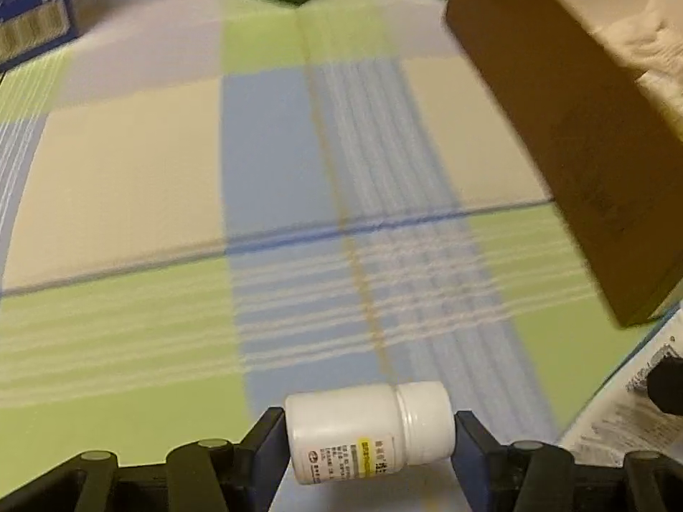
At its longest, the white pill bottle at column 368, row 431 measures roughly five centimetres.
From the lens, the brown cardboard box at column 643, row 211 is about twenty-five centimetres away.
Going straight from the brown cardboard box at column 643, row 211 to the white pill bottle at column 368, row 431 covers twenty centimetres.
